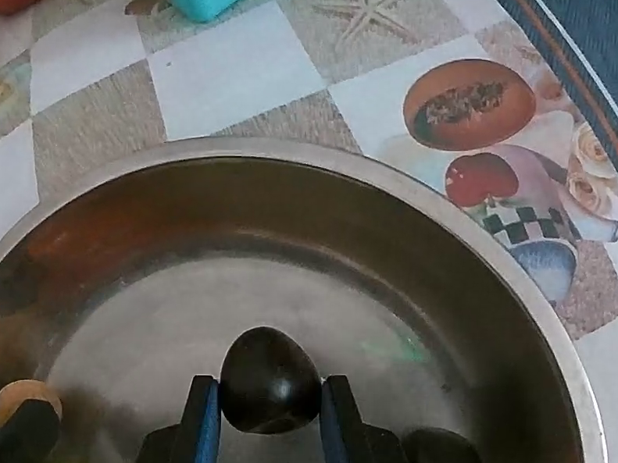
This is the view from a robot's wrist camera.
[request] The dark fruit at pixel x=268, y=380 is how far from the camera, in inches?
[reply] Estimated at 4.5 inches.
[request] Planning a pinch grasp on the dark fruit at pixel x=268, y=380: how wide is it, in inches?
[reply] Around 1.0 inches, I'd say.
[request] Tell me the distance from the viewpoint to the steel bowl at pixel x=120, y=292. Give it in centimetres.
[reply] Estimated at 17.2 centimetres.
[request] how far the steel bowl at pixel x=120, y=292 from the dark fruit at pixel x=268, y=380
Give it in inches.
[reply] Somewhere around 3.2 inches.
